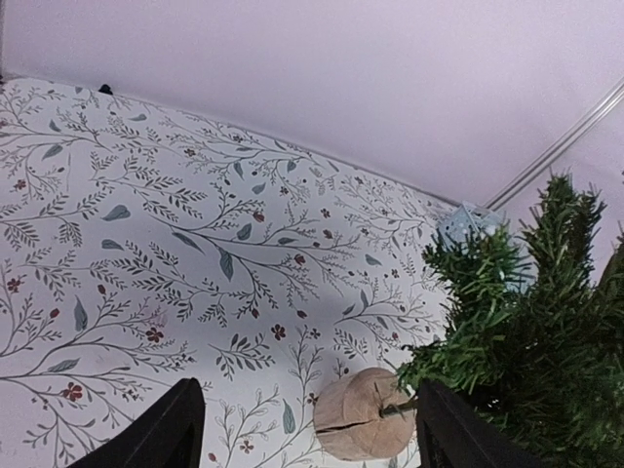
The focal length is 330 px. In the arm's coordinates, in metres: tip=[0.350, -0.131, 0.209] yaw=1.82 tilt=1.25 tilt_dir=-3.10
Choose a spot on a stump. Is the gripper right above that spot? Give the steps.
Stump: pixel (349, 426)
Going straight down, the gripper lands at: (178, 436)
Error right in the image ≈ 0.137 m
Error up in the image ≈ 0.021 m
Image right, in the arm's axes = (cos(yaw), sin(yaw)) = (cos(1.82), sin(1.82)) = (-0.247, 0.969)
Image up, in the arm's axes = (-sin(yaw), cos(yaw)) = (-0.969, -0.247)
Move = error right × image right + error up × image up = 0.137 × (-0.247, 0.969) + 0.021 × (-0.969, -0.247) = (-0.054, 0.128) m
New position = tip + move = (0.350, -0.131) + (-0.054, 0.128) = (0.296, -0.003) m
Distance to move = √((-0.054)² + 0.128²) = 0.139 m
Lined up (within 0.02 m)? 0.139 ≥ 0.02, so no
